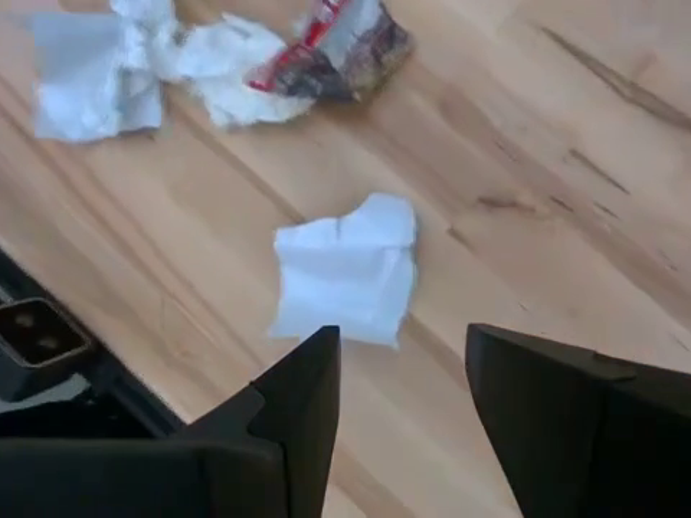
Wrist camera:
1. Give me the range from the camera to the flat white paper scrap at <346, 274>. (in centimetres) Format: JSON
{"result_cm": 24.4}
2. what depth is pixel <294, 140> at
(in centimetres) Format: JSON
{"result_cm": 25.4}
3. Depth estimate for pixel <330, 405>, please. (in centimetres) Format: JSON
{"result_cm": 9.2}
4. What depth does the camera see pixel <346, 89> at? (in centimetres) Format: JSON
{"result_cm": 22.2}
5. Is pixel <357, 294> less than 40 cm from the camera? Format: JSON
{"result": true}
